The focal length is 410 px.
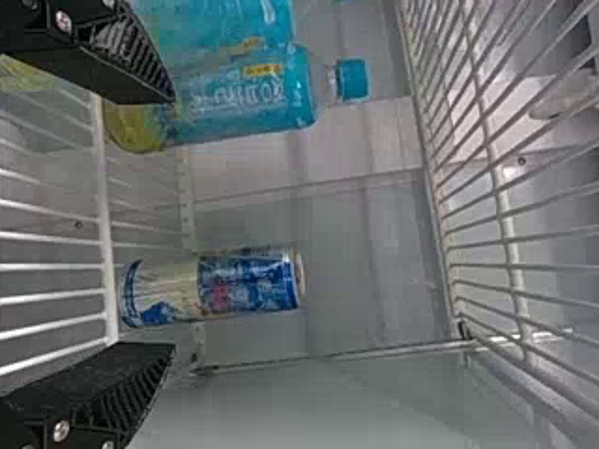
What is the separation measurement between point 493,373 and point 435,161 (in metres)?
0.22

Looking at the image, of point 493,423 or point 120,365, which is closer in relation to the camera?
point 120,365

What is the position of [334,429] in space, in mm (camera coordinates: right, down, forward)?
(21, 121, 238)

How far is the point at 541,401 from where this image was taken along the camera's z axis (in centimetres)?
23.3

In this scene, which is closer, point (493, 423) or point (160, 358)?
point (160, 358)

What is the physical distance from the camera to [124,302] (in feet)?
0.98

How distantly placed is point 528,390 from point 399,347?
0.527 ft

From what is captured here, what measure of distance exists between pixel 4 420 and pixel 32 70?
0.18 metres

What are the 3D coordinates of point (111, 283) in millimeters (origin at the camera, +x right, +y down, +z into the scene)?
(-132, 42, 294)

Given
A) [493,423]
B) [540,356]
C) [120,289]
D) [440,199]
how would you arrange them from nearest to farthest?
1. [493,423]
2. [540,356]
3. [120,289]
4. [440,199]

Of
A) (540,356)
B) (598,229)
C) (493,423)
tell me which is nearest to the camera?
(598,229)

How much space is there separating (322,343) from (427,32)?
1.125 feet

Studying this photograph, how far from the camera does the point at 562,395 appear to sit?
8.28 inches

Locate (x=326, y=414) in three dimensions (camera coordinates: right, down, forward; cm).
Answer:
(1.8, 12.4, 26.3)

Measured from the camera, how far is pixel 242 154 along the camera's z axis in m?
0.47

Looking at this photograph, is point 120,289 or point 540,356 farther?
point 120,289

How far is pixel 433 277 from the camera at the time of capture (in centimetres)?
44.4

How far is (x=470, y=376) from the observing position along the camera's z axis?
29.7 cm

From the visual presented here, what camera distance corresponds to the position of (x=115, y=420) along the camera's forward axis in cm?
13.4

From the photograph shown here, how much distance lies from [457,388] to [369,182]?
245 mm

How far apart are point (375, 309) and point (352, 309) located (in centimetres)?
2.5

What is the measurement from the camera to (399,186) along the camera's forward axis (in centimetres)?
45.5

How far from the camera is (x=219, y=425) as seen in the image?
0.27m
